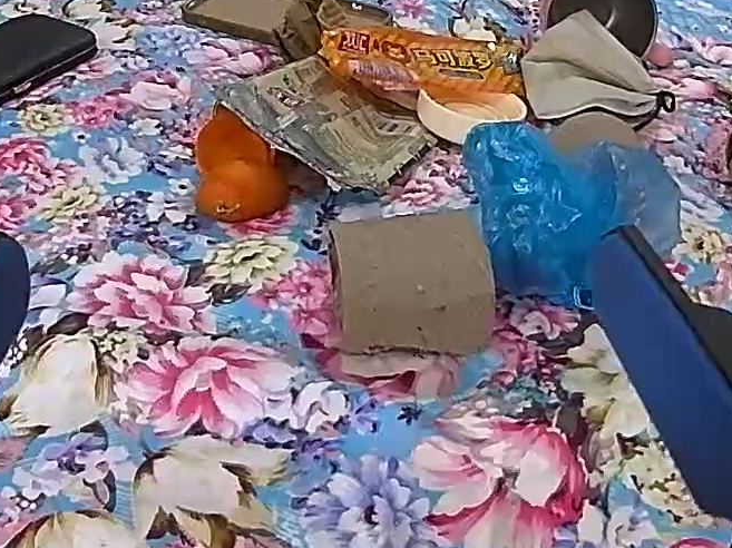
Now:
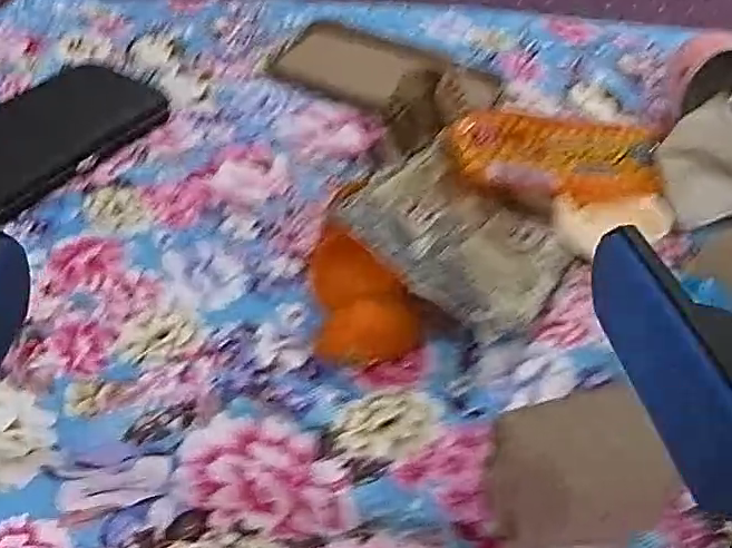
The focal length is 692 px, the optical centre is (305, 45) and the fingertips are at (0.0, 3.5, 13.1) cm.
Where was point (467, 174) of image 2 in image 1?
[333, 71]
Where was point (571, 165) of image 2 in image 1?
[436, 68]
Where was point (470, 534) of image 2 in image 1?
[315, 344]
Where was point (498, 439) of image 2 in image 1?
[334, 259]
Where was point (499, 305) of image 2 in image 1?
[353, 168]
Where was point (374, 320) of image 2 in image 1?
[242, 175]
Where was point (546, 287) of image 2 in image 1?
[401, 160]
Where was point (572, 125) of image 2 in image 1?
[442, 39]
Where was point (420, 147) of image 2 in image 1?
[301, 58]
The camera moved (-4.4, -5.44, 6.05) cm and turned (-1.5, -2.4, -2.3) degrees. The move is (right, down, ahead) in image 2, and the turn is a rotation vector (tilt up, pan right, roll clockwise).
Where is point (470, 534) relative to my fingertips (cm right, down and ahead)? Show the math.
Same point in image 1: (315, 344)
Lens distortion: too large to triangulate
Depth by eye ≈ 17.6 cm
Right of the camera ≈ 5.3 cm
Down from the camera ≈ 15.7 cm
Offset = (right, down, depth) − fingertips = (5.3, 15.7, 17.6) − (0.0, 3.5, 13.1) = (5.3, 12.2, 4.5) cm
If I closed now, would that point be between the fingertips? no
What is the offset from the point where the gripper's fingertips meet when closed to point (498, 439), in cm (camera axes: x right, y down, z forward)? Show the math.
Same point in image 1: (334, 259)
Lens distortion: too large to triangulate
Depth by eye ≈ 18.4 cm
Right of the camera ≈ 6.0 cm
Down from the camera ≈ 12.3 cm
Offset = (right, down, depth) − fingertips = (6.0, 12.3, 18.4) − (0.0, 3.5, 13.1) = (6.0, 8.8, 5.3) cm
If I closed now, would that point be between the fingertips? no
